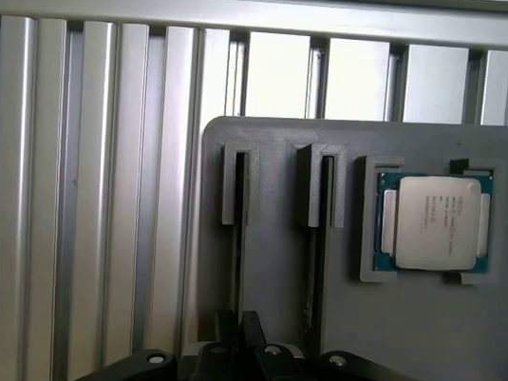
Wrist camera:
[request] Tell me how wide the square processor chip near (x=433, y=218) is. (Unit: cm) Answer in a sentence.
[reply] A gripper closing on the square processor chip near (x=433, y=218) needs an opening of about 5 centimeters.
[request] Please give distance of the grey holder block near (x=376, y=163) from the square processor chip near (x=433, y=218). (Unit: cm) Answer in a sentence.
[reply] From the grey holder block near (x=376, y=163) to the square processor chip near (x=433, y=218) it is 3 centimeters.
